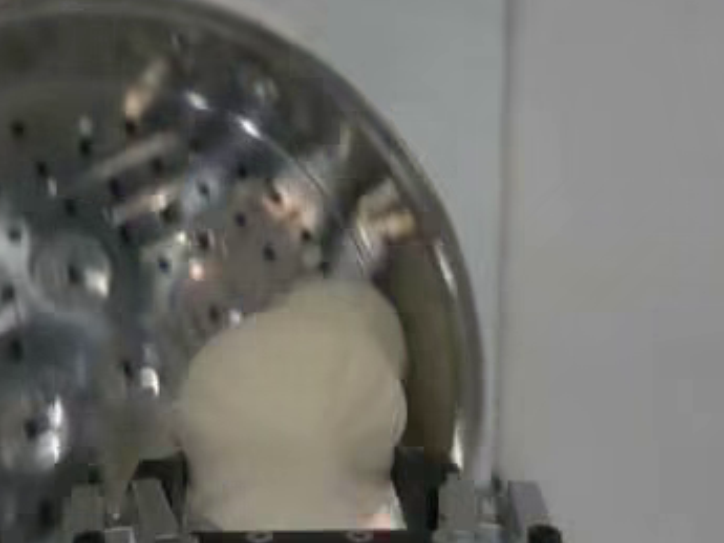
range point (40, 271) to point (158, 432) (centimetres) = 9.3
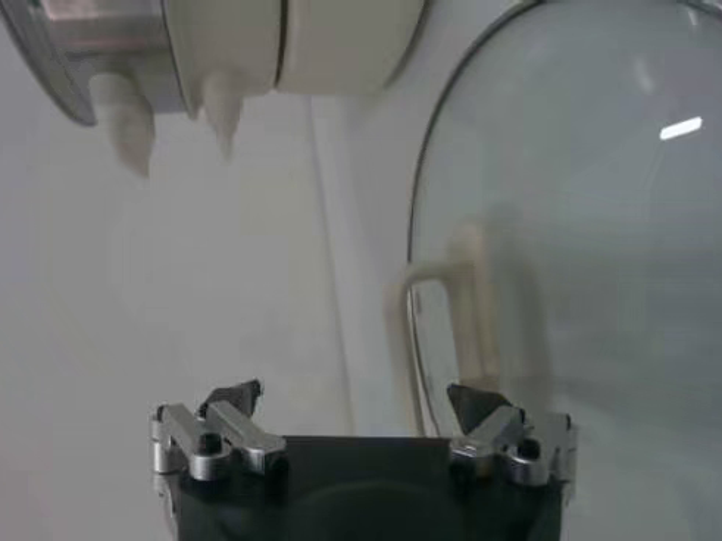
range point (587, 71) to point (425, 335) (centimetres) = 22.4
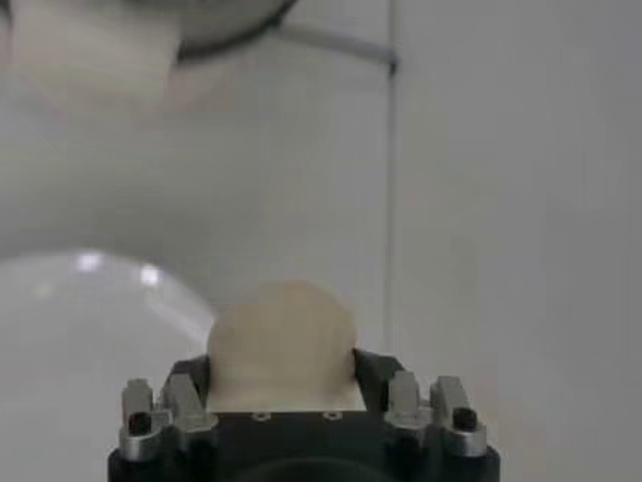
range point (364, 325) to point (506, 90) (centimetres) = 26.5
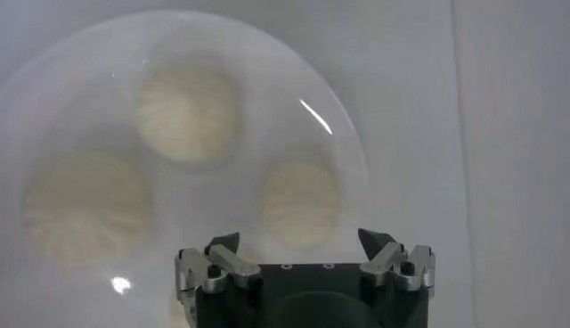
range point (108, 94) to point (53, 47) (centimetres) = 4.3
